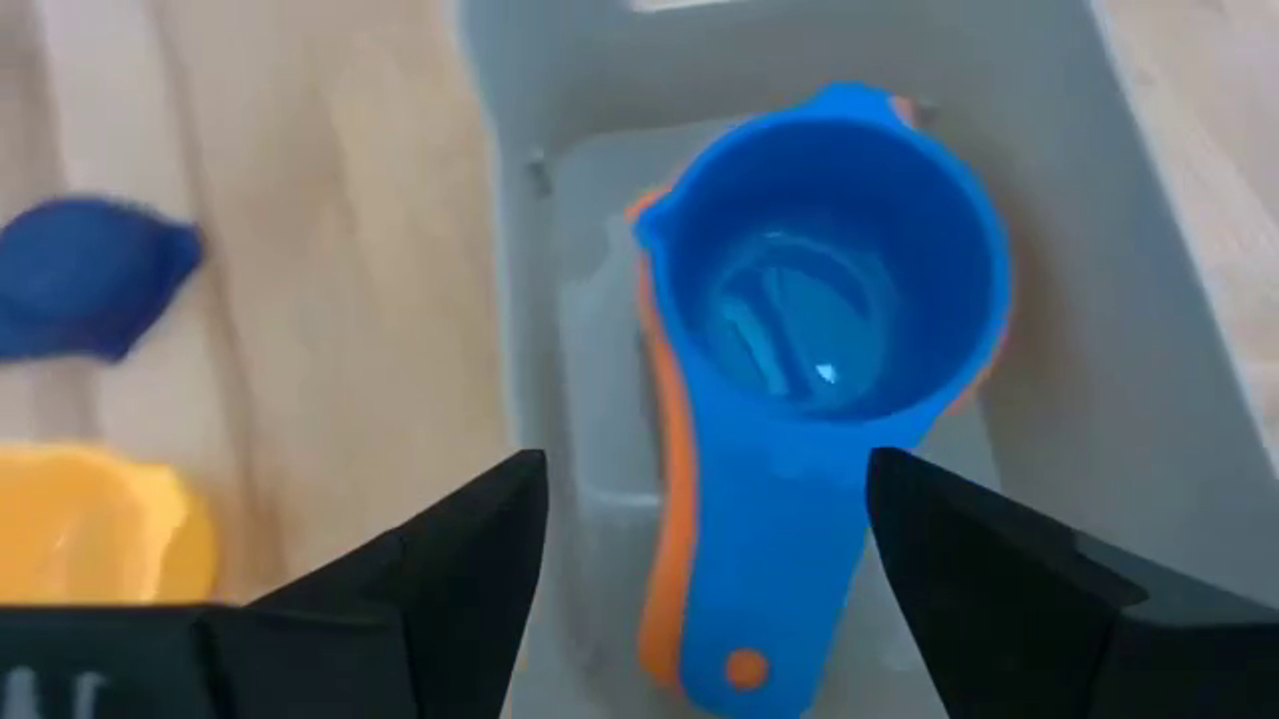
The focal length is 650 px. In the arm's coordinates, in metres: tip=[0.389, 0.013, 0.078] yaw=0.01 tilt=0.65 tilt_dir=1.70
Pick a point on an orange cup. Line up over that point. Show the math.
Orange cup: pixel (670, 580)
Where the gripper would land: (705, 488)
Error right in the image ≈ -0.008 m
Error up in the image ≈ -0.019 m
Image right, in the arm's axes = (cos(yaw), sin(yaw)) = (cos(0.01), sin(0.01)) = (1.000, 0.010)
Image up, in the arm's axes = (-sin(yaw), cos(yaw)) = (-0.010, 1.000)
Move = error right × image right + error up × image up = -0.008 × (1.000, 0.010) + (-0.019) × (-0.010, 1.000) = (-0.008, -0.019) m
New position = tip + move = (0.389, 0.013) + (-0.008, -0.019) = (0.381, -0.006) m
Distance to move = √((-0.008)² + (-0.019)²) = 0.021 m
Already lined up (within 0.02 m)? 0.021 ≥ 0.02, so no
